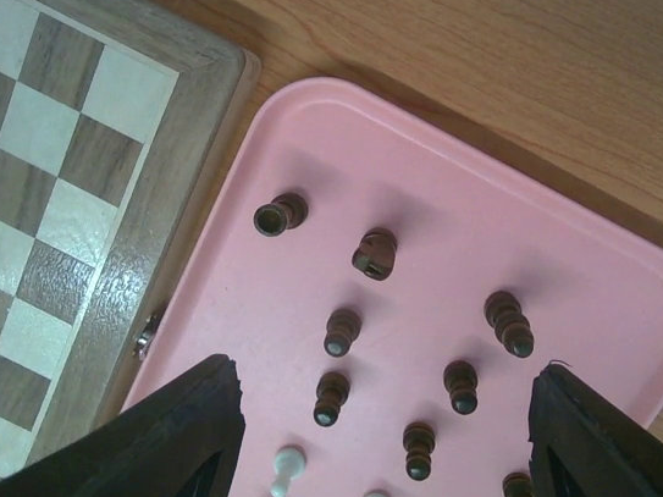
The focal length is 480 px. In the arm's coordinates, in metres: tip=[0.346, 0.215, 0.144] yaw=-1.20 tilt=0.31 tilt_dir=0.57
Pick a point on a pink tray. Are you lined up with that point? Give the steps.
Pink tray: pixel (615, 309)
Spot straight below the gripper: (409, 252)
Offset right in the image ≈ 0.095 m
Offset up in the image ≈ -0.025 m
Image right, in the arm's axes = (cos(yaw), sin(yaw)) = (cos(-1.20), sin(-1.20)) = (0.362, -0.932)
Image up, in the arm's axes = (-sin(yaw), cos(yaw)) = (0.932, 0.362)
Move = offset right × image right + offset up × image up = 0.095 × (0.362, -0.932) + (-0.025) × (0.932, 0.362) = (0.011, -0.098) m
Goal = tip + move = (0.346, 0.215) + (0.011, -0.098) = (0.357, 0.117) m
Distance to move = √(0.011² + (-0.098)²) = 0.099 m
Lined up (within 0.02 m)? 0.099 ≥ 0.02, so no
